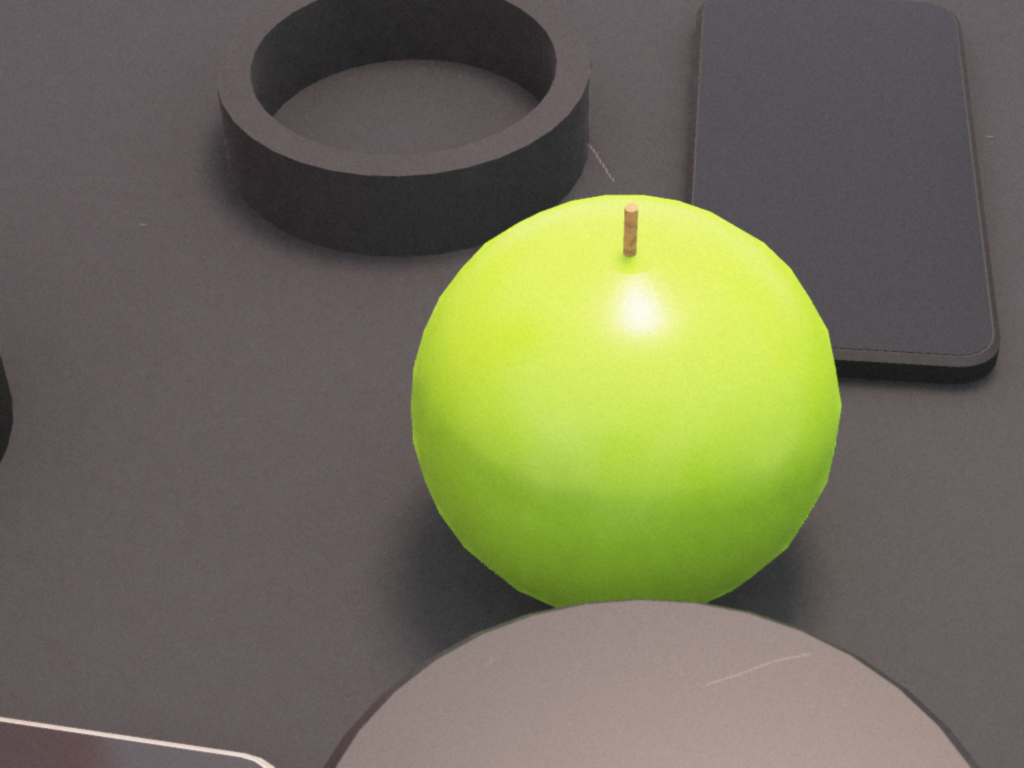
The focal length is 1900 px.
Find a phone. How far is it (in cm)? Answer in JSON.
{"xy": [853, 173], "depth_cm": 46.3}
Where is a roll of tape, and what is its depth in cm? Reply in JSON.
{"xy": [407, 185], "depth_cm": 44.0}
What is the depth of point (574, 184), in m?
0.474
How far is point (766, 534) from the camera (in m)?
0.339
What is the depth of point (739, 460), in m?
0.328
